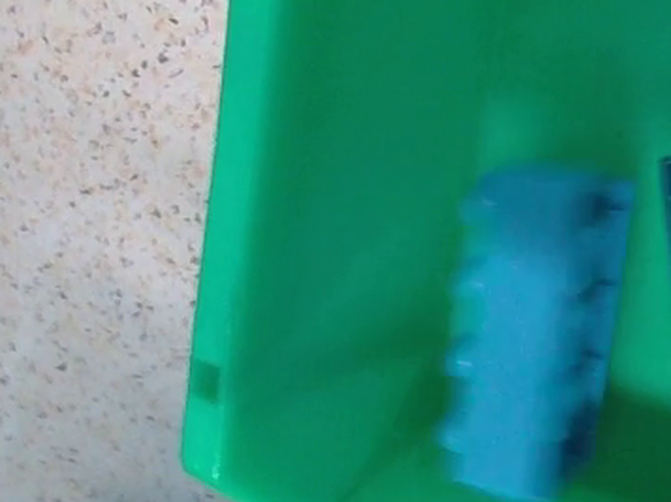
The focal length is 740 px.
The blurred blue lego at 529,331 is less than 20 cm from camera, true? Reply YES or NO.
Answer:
YES.
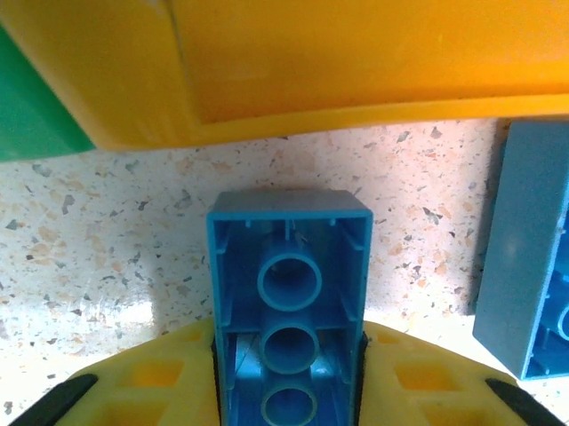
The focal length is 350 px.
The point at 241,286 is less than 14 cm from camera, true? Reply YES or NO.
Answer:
YES.
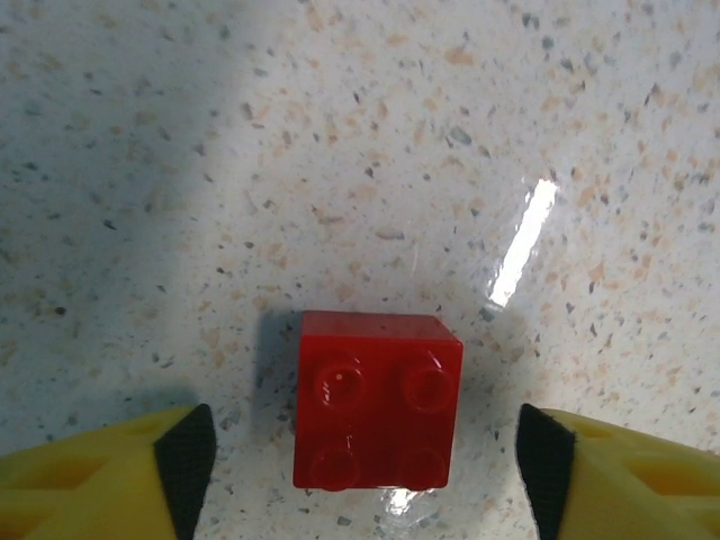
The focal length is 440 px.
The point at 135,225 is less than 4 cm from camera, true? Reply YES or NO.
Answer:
NO.
